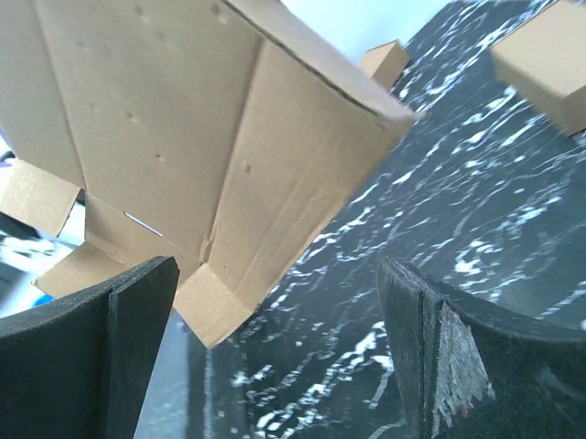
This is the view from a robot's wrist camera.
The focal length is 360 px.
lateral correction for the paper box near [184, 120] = 33 millimetres left
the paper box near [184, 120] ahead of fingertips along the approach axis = 36 millimetres
